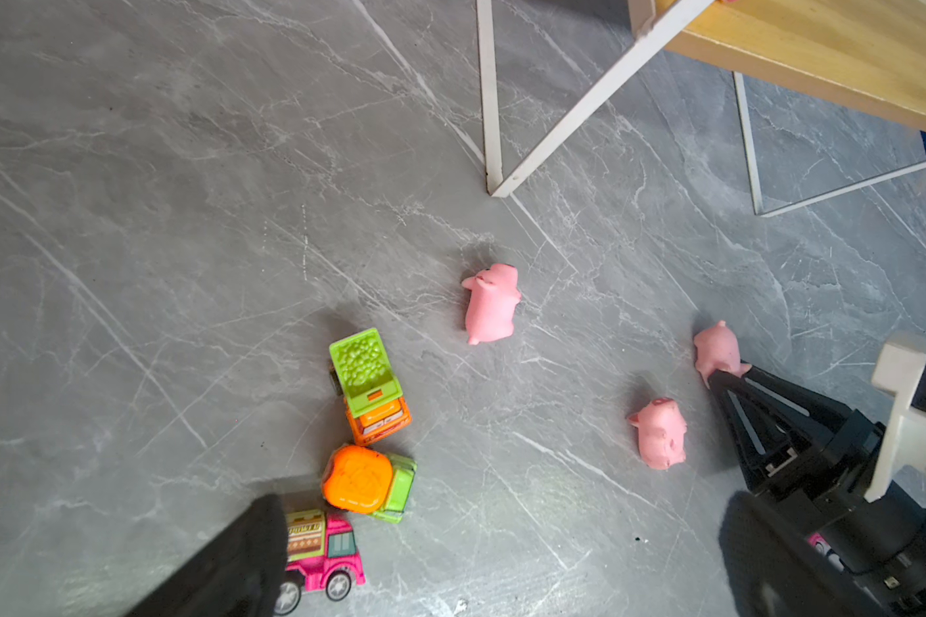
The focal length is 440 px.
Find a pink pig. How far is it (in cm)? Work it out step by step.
Position in the image: (494, 286)
Edge pixels: (468, 305), (520, 301)
Size in the image = sqrt((520 - 468)^2 + (305 - 301)^2) = 52 px
Actual size: about 3.1 cm
Depth = focal length * actual size / size in the image = 440 * 3.1 / 52 = 26.2 cm
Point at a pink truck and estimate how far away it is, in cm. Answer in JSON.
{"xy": [323, 560], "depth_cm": 20.2}
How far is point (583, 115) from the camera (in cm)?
21.2
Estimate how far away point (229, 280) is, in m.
0.23
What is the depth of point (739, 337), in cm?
38.6
